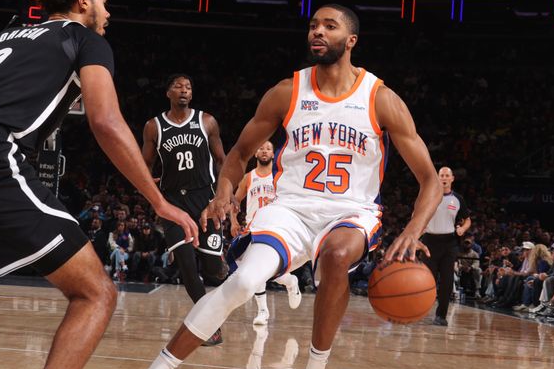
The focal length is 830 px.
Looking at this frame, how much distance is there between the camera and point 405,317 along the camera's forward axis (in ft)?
12.0

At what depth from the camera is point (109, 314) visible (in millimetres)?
2899

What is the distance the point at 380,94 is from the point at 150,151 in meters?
3.40

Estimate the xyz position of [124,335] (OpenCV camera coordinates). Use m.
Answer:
(-1.23, 1.22, 6.66)

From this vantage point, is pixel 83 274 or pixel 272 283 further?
pixel 272 283

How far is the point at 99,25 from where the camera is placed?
3.26m

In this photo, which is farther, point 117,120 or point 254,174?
point 254,174

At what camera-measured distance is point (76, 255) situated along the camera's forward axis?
9.31 feet

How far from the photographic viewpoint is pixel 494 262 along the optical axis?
16.0 m

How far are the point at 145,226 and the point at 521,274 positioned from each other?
735 centimetres

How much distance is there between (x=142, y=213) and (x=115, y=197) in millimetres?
2134

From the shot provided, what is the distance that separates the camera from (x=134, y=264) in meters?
16.5

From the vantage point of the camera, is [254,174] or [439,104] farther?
[439,104]

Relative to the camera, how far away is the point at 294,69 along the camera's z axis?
27216 mm

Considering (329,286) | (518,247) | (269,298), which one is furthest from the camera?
(518,247)

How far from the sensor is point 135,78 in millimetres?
26689

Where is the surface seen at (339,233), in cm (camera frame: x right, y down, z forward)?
(28, 22, 371)

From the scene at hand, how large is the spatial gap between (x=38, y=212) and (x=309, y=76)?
1740 mm

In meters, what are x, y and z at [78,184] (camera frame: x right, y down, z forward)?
(-5.33, 0.00, 22.12)

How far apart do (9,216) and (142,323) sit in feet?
16.9

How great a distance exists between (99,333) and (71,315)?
12 cm

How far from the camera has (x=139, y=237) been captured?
654 inches

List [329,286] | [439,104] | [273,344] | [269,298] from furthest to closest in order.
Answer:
[439,104] > [269,298] > [273,344] > [329,286]
